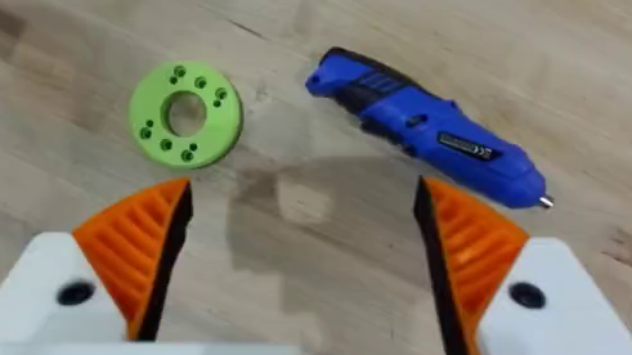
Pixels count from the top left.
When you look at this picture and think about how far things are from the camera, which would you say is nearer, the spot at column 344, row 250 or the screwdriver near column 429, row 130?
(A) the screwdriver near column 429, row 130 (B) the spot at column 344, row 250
(A) the screwdriver near column 429, row 130
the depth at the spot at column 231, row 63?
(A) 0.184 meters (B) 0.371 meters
(B) 0.371 meters
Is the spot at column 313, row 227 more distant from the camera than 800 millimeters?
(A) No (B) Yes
(A) No
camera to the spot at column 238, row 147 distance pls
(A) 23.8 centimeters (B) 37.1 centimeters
(B) 37.1 centimeters
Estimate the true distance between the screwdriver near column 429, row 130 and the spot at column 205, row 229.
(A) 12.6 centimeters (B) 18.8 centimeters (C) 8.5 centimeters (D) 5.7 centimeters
(B) 18.8 centimeters
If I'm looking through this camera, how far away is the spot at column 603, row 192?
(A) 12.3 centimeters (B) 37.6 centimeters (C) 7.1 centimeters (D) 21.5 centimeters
(B) 37.6 centimeters
